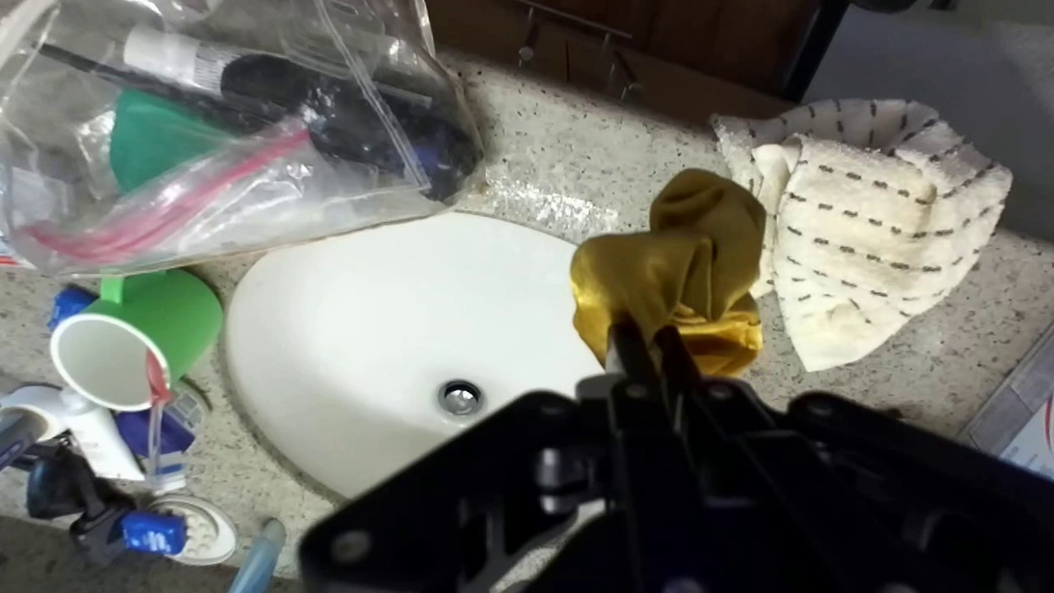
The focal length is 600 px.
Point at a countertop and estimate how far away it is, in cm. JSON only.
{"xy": [567, 148], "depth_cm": 40.7}
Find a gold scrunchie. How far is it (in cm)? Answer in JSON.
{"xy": [627, 268], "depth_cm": 15.9}
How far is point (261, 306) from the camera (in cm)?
49.9
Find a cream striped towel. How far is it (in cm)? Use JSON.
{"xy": [873, 231], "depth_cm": 38.1}
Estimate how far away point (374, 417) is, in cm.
66.9
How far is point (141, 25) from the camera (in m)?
0.354
